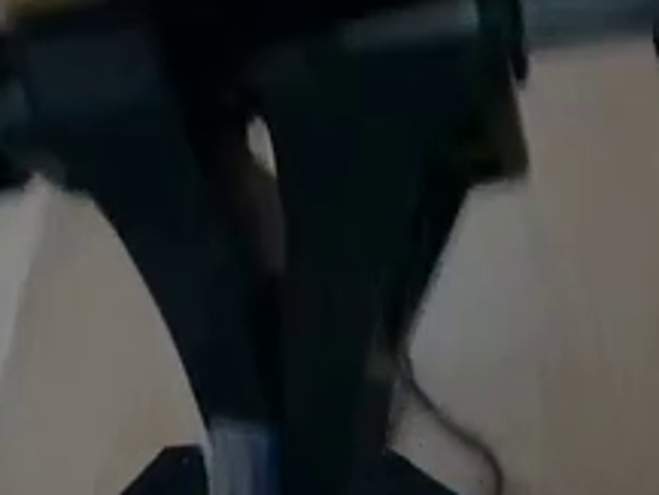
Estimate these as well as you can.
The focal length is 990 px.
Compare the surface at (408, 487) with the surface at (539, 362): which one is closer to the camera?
the surface at (408, 487)
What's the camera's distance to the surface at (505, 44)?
I'd estimate 14cm.
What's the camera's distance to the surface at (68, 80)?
14cm.
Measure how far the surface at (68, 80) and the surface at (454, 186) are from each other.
Estimated: 6cm.
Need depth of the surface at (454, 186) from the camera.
It's about 15cm away.
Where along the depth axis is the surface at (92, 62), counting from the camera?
Roughly 14cm.
